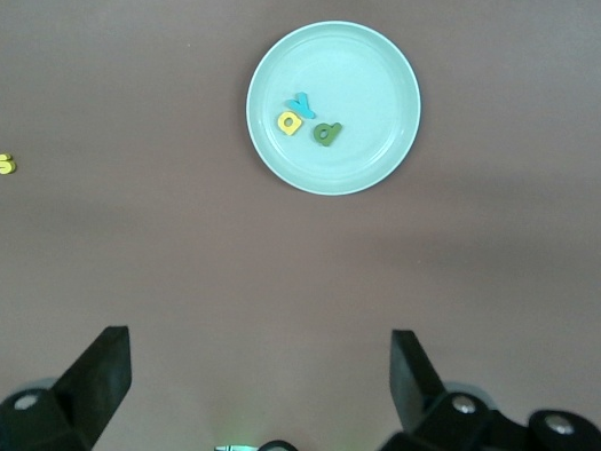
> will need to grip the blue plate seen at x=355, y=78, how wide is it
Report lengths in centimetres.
19.8
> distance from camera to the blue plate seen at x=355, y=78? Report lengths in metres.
0.516
